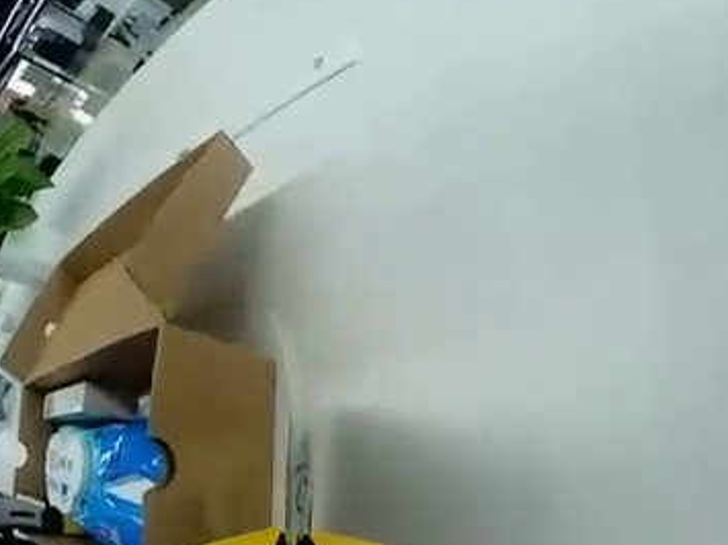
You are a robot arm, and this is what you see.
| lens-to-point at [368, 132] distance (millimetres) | 314 |
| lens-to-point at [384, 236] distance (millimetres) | 267 |
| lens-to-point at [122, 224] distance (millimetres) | 376 |
